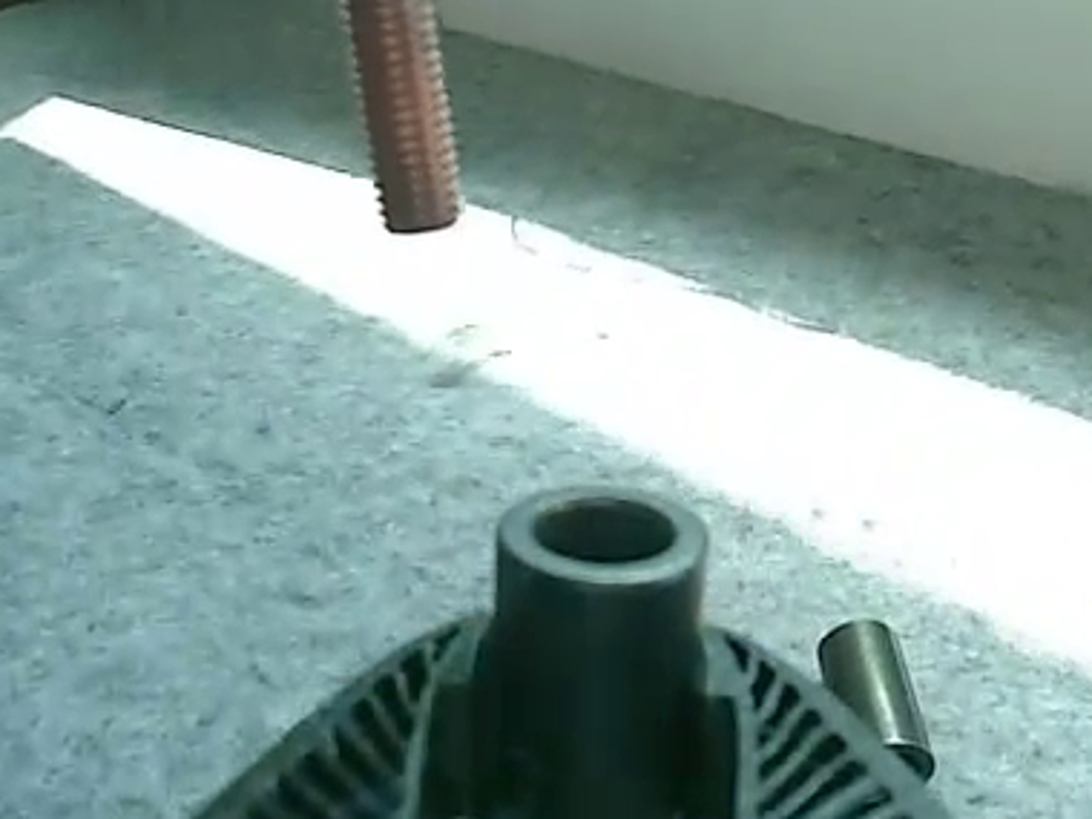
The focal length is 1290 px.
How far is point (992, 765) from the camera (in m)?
0.27
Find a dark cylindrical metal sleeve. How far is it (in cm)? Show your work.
Position in the image: (590, 650)
Edges: (474, 702), (696, 707)
Apparent size = √((696 − 474)² + (707 − 702)²) = 222 px
True size ≈ 1.9 cm
Distance from the camera = focal length × true size ÷ apparent size = 1290 × 1.9 ÷ 222 = 11.0 cm
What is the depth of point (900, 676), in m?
0.27
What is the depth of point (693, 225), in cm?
46.2
